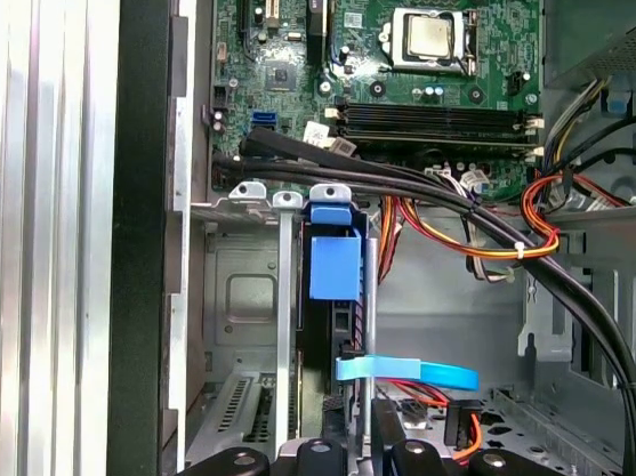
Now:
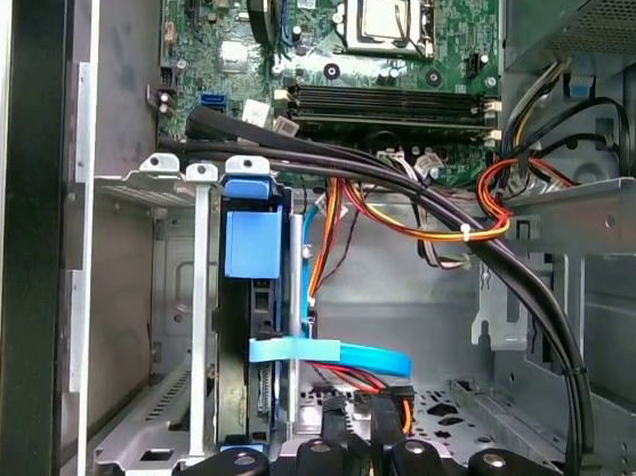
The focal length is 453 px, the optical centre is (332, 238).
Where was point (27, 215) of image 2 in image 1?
[133, 243]
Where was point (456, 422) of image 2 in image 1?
[504, 432]
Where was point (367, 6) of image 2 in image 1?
[412, 25]
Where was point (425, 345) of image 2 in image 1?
[466, 354]
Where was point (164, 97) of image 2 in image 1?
[218, 115]
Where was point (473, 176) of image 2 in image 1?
[514, 191]
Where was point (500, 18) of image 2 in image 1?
[540, 36]
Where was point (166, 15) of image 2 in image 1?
[217, 35]
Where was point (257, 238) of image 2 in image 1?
[339, 261]
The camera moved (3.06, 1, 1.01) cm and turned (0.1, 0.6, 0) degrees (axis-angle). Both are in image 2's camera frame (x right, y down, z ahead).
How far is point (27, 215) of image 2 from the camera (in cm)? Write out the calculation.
Same point in image 1: (133, 243)
Lens distortion: small
Without the rotation = (133, 243) rotated by (-0.1, -0.6, 0) degrees = (127, 244)
Parallax in x = 127 - 27 = 100 px
Pixels from centre = 127 - 332 = -205 px
Depth = (focal length · move right - pixels from centre · move ahead) / parallax = (453 · 3.06 - (-205) · 1.01) / 100 = (1386.18 - (-207.05)) / 100 = 1593.23 / 100 = 15.9 cm
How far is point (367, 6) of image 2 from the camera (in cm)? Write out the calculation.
Same point in image 1: (412, 25)
Lens distortion: small
Without the rotation = (412, 25) rotated by (-0.1, -0.6, 0) degrees = (407, 26)
Parallax in x = 407 - 367 = 40 px
Pixels from centre = 407 - 332 = 75 px
Depth = (focal length · move right - pixels from centre · move ahead) / parallax = (453 · 3.06 - 75 · 1.01) / 40 = (1386.18 - 75.75) / 40 = 1310.43 / 40 = 32.8 cm
